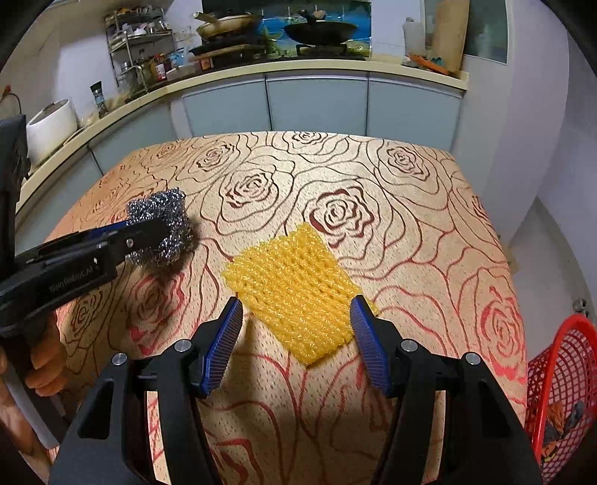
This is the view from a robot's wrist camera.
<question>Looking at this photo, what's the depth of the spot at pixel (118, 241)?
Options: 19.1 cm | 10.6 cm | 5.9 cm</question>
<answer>10.6 cm</answer>
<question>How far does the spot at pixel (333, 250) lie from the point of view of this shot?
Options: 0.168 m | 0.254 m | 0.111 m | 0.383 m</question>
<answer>0.168 m</answer>
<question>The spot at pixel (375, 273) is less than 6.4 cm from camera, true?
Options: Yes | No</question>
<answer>No</answer>
